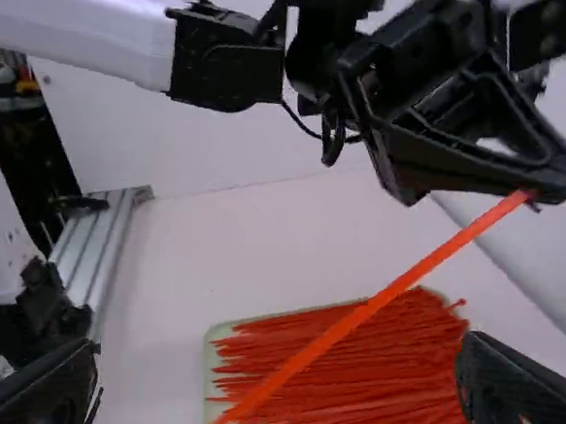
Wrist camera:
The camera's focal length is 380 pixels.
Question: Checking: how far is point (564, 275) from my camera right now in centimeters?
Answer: Point (564, 275) sits 54.8 cm from the camera.

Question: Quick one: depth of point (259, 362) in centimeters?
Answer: Looking through the camera, point (259, 362) is about 51.4 cm away.

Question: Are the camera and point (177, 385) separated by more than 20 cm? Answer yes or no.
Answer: yes

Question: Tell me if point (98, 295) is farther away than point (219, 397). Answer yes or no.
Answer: yes

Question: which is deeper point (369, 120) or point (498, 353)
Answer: Between point (369, 120) and point (498, 353), the object deeper in the scene is point (369, 120).

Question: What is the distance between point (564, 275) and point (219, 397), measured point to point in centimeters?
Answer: The vector from point (564, 275) to point (219, 397) has a length of 51.1 cm.

